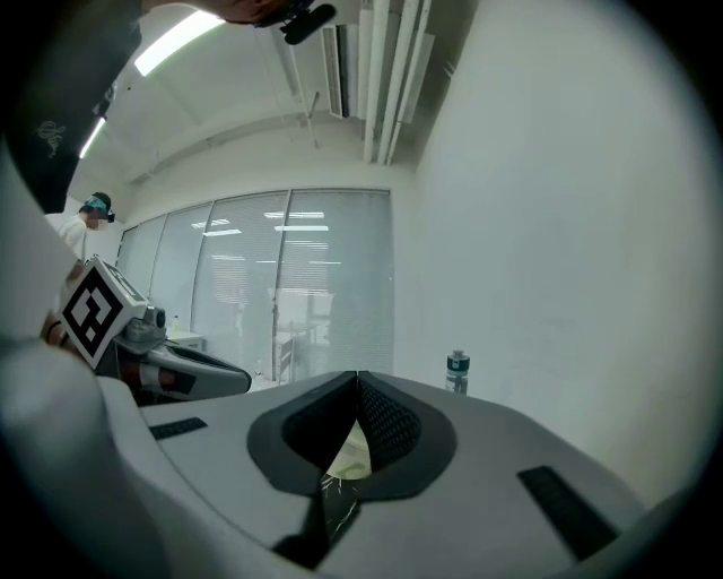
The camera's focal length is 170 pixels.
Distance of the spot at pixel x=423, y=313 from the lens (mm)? ~1377 millimeters
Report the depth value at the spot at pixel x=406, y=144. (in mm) ~1803 millimeters
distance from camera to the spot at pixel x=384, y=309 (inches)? ~60.1 inches
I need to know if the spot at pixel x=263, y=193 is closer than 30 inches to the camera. no
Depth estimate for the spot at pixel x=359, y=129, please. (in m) ~1.810 meters
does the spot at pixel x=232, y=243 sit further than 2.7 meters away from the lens no
